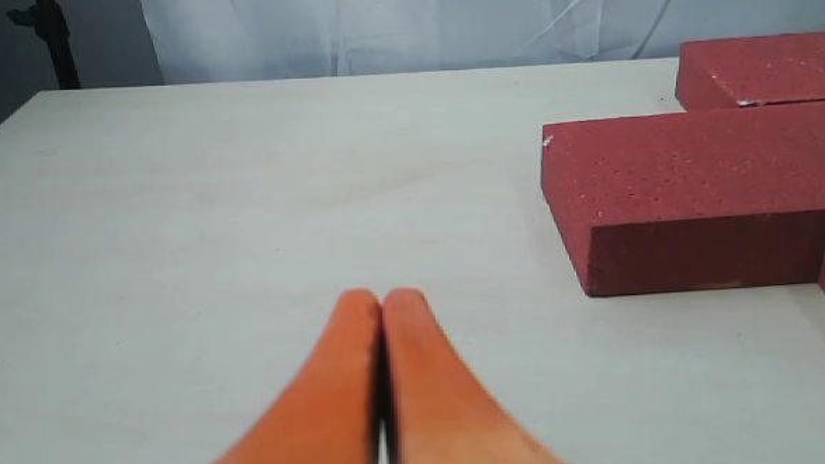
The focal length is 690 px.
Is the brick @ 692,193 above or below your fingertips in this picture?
Above.
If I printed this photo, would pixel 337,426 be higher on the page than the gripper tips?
No.
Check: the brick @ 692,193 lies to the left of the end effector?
No.
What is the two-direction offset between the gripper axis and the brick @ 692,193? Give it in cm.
17.2 to the right and 7.8 down
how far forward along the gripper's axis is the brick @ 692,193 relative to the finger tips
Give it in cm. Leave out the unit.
24.9
